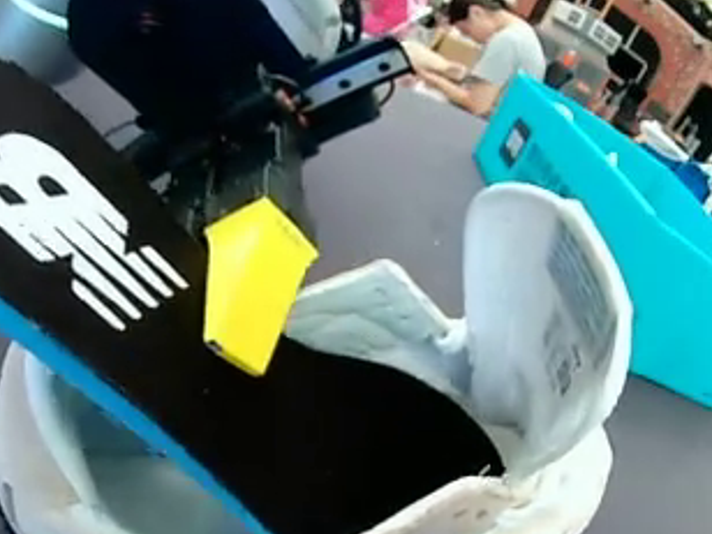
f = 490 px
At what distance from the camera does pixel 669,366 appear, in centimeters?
About 40.1 centimeters

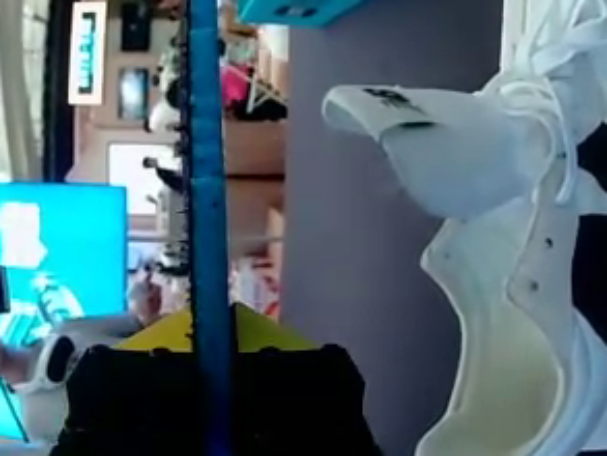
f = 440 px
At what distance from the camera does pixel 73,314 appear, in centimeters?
About 141.4 centimeters

